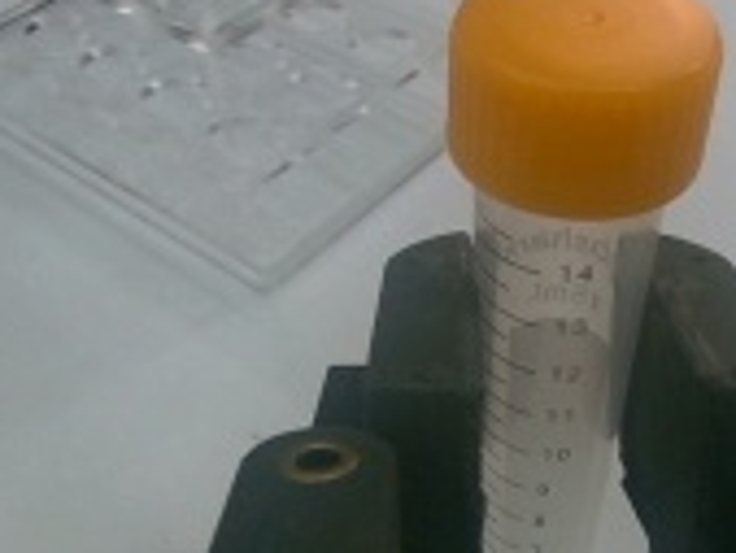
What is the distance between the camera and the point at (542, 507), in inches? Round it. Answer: About 4 inches from the camera.
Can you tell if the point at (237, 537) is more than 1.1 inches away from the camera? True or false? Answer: true
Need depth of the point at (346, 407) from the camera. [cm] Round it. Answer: Around 9 centimetres.
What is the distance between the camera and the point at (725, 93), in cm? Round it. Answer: The point at (725, 93) sits about 28 centimetres away.
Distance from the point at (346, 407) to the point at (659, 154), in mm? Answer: That's roughly 38 millimetres.
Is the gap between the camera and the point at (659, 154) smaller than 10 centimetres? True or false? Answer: true
